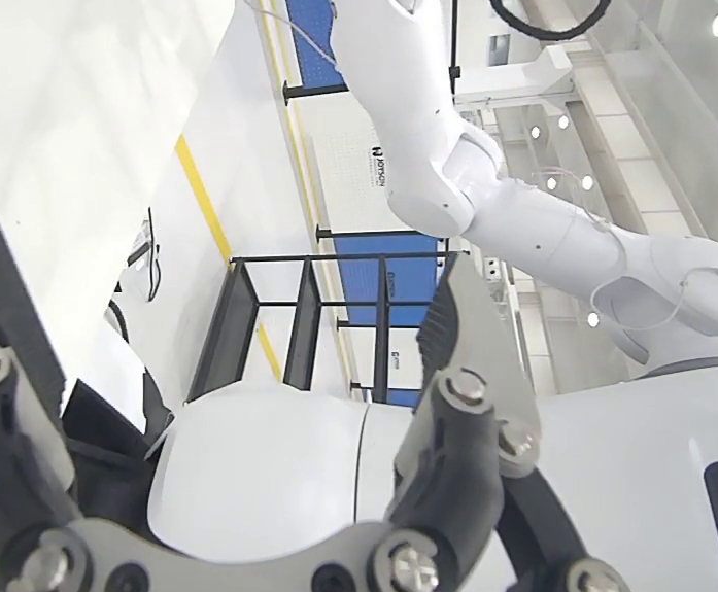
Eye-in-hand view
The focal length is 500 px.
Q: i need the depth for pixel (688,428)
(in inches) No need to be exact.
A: Pixel (688,428) lies at roughly 17 in from the camera.
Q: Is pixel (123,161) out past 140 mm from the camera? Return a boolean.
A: true
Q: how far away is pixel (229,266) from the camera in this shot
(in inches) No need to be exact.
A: The camera sees pixel (229,266) at a depth of 98 in.
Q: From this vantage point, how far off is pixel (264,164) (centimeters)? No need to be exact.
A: In camera coordinates, pixel (264,164) has a depth of 304 cm.
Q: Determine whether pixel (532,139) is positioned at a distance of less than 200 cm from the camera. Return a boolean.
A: false
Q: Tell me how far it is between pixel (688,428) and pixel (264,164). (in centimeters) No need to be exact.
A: Pixel (688,428) and pixel (264,164) are 288 cm apart.
